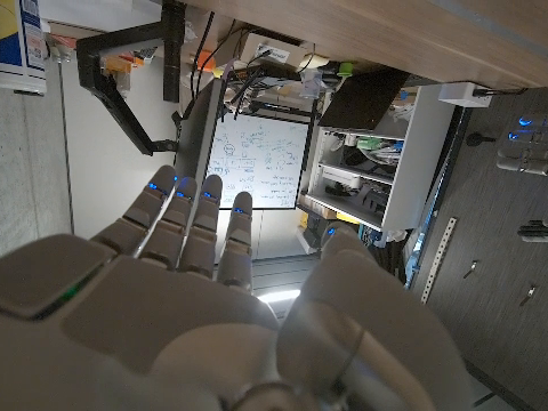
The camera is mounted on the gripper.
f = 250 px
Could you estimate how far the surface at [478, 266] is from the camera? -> approx. 184.5 centimetres
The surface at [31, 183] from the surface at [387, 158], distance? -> approx. 228.6 centimetres
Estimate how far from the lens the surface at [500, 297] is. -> approx. 176.0 centimetres
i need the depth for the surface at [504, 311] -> approx. 175.0 centimetres
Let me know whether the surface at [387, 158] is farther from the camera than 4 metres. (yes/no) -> no
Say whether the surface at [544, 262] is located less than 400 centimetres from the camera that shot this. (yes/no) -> yes
